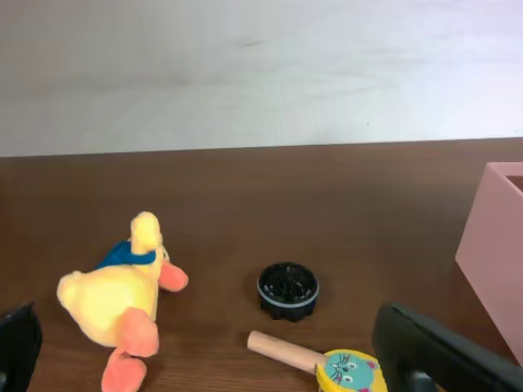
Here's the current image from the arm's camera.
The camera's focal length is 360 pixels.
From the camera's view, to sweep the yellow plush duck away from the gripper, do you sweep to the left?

Yes

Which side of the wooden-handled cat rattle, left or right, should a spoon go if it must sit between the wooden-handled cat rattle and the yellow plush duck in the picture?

Left

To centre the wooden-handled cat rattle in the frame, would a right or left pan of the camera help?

Right

